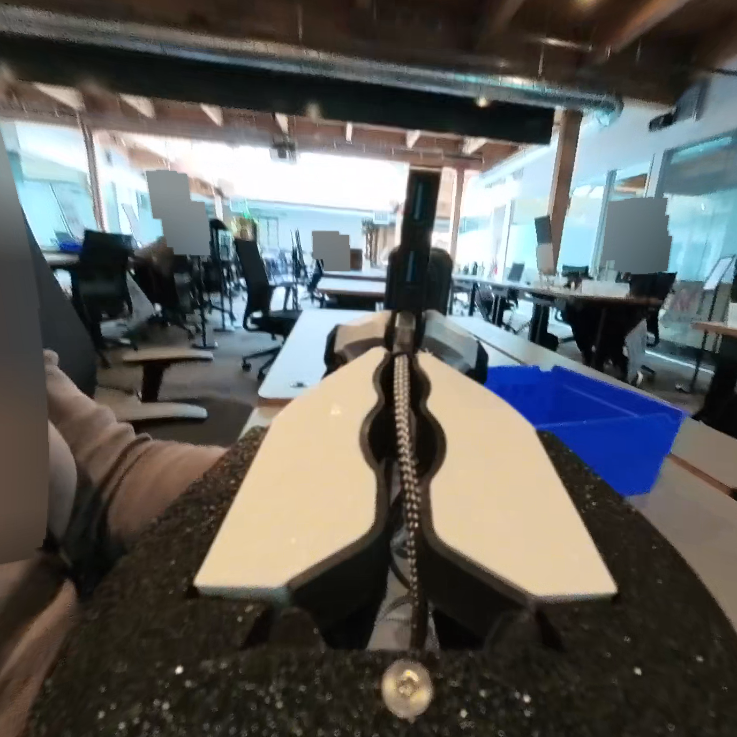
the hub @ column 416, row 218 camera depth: 14.0 cm
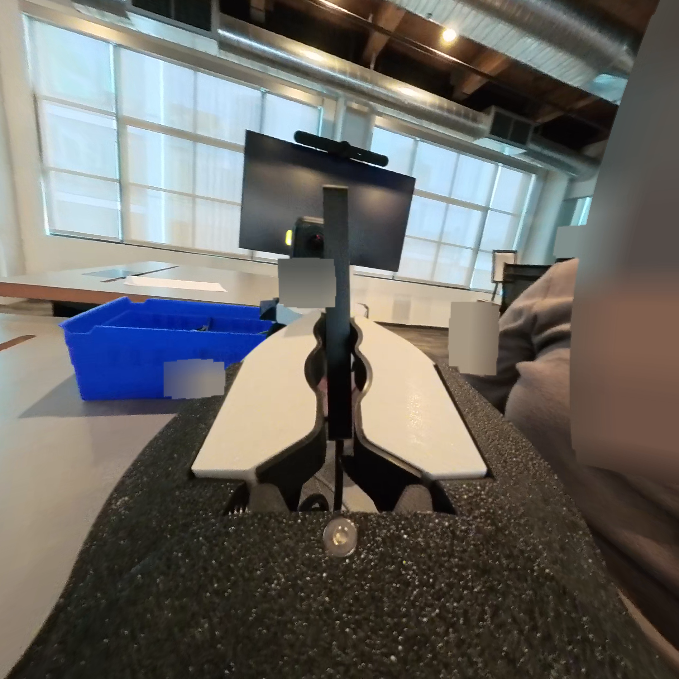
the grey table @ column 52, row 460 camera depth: 27.1 cm
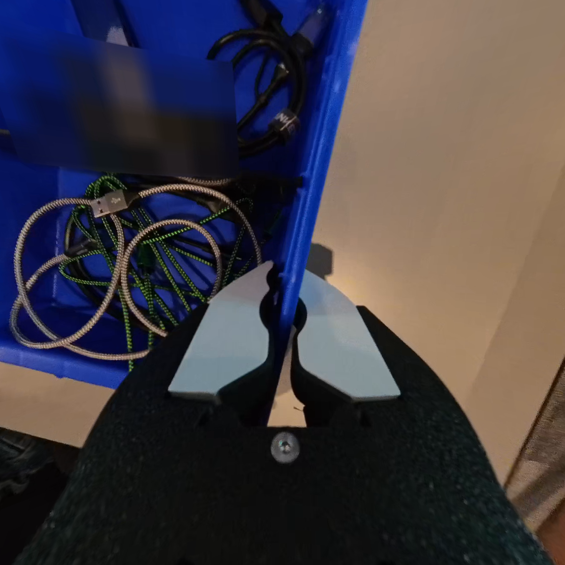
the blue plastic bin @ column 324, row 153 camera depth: 8.8 cm
